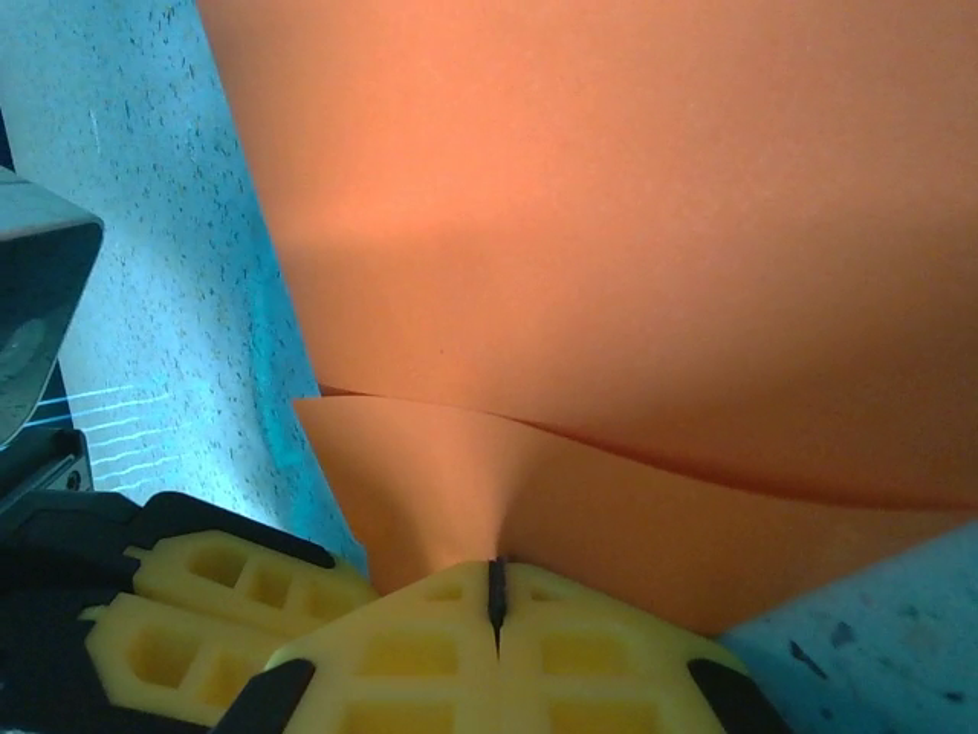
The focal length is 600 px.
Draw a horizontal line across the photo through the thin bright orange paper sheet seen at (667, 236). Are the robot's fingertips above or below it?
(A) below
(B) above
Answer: (A) below
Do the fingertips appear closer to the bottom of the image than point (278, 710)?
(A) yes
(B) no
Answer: (B) no
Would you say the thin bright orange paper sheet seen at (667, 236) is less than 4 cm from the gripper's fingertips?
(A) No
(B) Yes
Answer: (A) No
